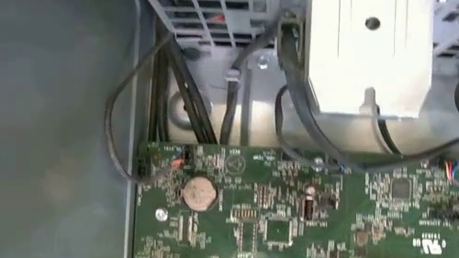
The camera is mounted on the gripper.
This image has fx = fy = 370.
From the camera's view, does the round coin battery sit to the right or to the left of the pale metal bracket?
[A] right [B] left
B
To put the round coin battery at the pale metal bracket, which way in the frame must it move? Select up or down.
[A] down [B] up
B
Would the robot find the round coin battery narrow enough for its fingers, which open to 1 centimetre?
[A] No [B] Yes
A
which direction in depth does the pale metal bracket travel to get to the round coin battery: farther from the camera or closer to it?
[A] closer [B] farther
B
